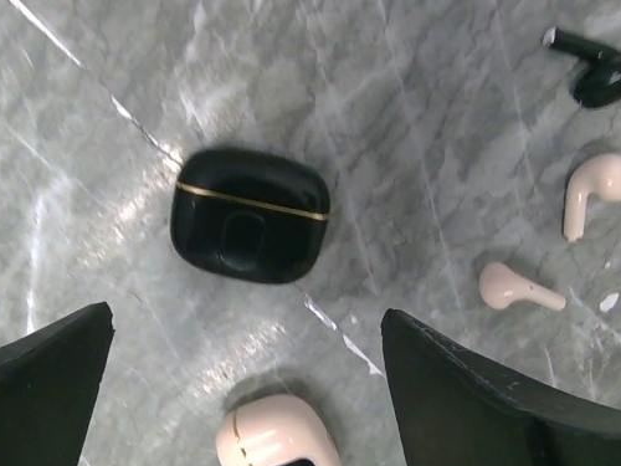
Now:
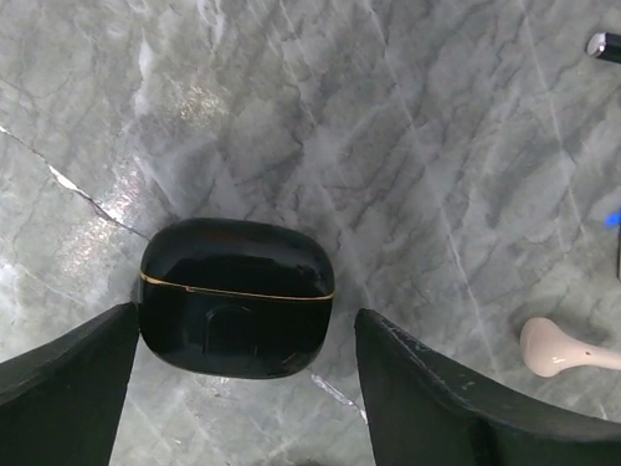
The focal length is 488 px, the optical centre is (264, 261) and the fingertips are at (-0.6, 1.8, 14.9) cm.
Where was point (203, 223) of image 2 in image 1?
[231, 149]
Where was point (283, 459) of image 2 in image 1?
[273, 375]
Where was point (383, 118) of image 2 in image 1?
[380, 82]
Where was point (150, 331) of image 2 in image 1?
[179, 229]
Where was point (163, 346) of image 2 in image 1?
[186, 245]
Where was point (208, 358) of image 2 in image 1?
[221, 259]
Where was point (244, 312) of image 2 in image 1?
[256, 218]
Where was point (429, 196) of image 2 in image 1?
[412, 150]
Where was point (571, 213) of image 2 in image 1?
[527, 175]
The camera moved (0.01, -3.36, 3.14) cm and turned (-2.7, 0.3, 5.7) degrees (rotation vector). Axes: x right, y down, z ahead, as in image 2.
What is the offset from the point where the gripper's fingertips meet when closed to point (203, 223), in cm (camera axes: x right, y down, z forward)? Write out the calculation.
Match in image 1: (231, 149)
Lens distortion: small
Corrected for the turn = (231, 149) rotated by (2.7, -0.3, -5.7) degrees = (216, 129)
Disparity in y = 129 − 223 = -94 px
Pixels from centre = 129 − 261 = -132 px
Depth = (focal length × move down − pixels from centre × move ahead) / disparity = (488 × (-3.36) − (-132) × 3.14) / (-94) = (-1639.68 − (-414.48)) / (-94) = -1225.2 / (-94) = 13.0 cm
Right of the camera = (x − centre x) × depth / focal length = (203 − 264) × 13.0 / 488 = -1.6 cm
Down from the camera = (y − centre y) × depth / focal length = (223 − 261) × 13.0 / 488 = -1.0 cm
Offset = (right, down, depth) − fingertips = (-1.6, -1.0, 13.0) − (-0.6, 1.8, 14.9) = (-1.0, -2.8, -1.9) cm
Would closing now pinch that exact spot? no
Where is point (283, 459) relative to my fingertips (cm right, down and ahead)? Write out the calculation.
Match in image 1: (273, 375)
Lens distortion: small
Corrected for the turn = (273, 375) rotated by (2.7, -0.3, -5.7) degrees = (280, 350)
Disparity in y = 350 − 459 = -109 px
Pixels from centre = 350 − 261 = 89 px
Depth = (focal length × move down − pixels from centre × move ahead) / disparity = (488 × (-3.36) − 89 × 3.14) / (-109) = (-1639.68 − 279.46) / (-109) = -1919.14 / (-109) = 17.6 cm
Right of the camera = (x − centre x) × depth / focal length = (283 − 264) × 17.6 / 488 = 0.7 cm
Down from the camera = (y − centre y) × depth / focal length = (459 − 261) × 17.6 / 488 = 7.1 cm
Offset = (right, down, depth) − fingertips = (0.7, 7.1, 17.6) − (-0.6, 1.8, 14.9) = (1.3, 5.3, 2.7) cm
Would closing now pinch that exact spot? no
